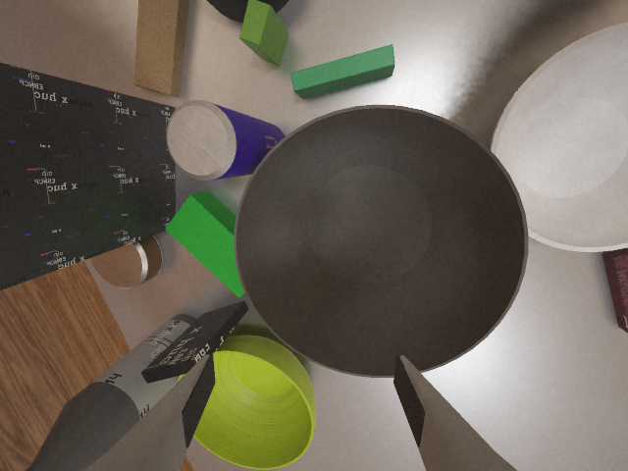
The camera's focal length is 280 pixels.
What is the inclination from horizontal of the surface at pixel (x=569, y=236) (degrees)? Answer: 62°.
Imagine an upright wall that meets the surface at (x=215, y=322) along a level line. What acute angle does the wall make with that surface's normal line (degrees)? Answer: 90°.
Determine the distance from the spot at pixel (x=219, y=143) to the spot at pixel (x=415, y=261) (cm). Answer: 23.6cm.
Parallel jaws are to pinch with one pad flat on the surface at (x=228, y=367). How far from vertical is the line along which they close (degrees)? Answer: 39°.
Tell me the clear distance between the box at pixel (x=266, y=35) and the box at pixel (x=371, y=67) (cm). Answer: 2.6cm.
